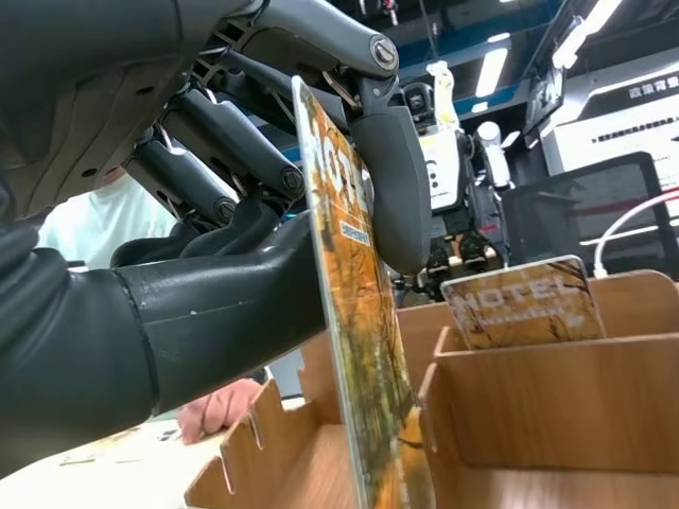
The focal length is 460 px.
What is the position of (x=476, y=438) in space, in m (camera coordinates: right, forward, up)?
(0.065, 0.213, -0.087)

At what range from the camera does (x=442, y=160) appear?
7.009ft

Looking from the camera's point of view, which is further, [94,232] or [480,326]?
[94,232]

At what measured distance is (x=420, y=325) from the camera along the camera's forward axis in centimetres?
24.3

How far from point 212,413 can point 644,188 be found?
146.3 cm

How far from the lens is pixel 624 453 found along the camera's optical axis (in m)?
0.193

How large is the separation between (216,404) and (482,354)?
44.8 cm

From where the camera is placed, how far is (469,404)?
212mm

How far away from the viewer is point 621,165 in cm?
146.2

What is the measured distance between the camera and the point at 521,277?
19.2 cm

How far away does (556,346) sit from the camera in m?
0.199

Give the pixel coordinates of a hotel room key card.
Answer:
(357, 308)

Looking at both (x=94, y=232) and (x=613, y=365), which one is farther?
(x=94, y=232)

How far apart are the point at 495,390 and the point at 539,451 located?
3.4 cm

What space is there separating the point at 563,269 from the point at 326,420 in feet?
0.519

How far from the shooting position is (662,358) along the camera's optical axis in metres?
0.185

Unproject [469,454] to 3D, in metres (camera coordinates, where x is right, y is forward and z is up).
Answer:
(0.062, 0.215, -0.095)

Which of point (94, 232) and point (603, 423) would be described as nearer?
point (603, 423)
